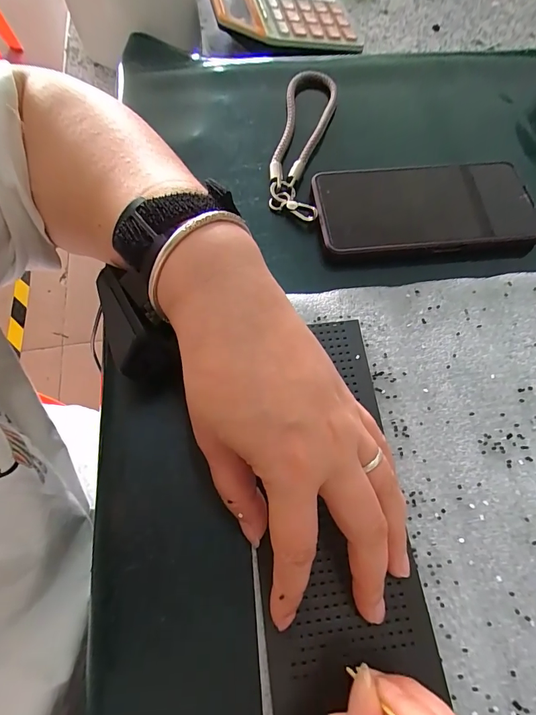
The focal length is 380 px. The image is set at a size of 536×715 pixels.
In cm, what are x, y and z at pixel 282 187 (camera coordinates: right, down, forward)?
(1.1, -13.3, 29.6)

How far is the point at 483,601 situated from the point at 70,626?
23.0 cm

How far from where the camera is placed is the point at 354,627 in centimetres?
18.6

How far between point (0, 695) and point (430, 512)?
23.2 centimetres

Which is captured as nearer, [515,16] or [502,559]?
[502,559]

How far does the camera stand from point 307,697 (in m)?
0.174

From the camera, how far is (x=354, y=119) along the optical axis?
353 millimetres

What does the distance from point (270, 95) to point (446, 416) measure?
0.322 m

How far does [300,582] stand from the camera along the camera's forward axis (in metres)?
0.167

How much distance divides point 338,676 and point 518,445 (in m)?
0.157

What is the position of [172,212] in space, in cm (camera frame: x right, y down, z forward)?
(-4.5, -6.8, 17.7)

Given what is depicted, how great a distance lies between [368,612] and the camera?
181 millimetres

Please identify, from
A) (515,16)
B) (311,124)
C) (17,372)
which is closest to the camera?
(17,372)

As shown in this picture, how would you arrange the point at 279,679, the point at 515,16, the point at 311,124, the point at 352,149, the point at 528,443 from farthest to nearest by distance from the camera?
the point at 515,16, the point at 352,149, the point at 311,124, the point at 528,443, the point at 279,679

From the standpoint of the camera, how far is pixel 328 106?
13.20 inches

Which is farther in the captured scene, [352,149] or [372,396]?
[352,149]

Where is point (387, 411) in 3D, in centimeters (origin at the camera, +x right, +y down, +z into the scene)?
(7.3, 3.3, 23.1)

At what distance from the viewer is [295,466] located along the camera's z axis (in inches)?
6.10

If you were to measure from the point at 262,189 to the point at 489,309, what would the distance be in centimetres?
19.0

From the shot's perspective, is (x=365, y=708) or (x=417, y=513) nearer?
(x=365, y=708)

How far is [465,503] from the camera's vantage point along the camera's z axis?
8.38 inches

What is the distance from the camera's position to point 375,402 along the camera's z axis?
0.771ft

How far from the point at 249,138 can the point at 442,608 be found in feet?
1.199
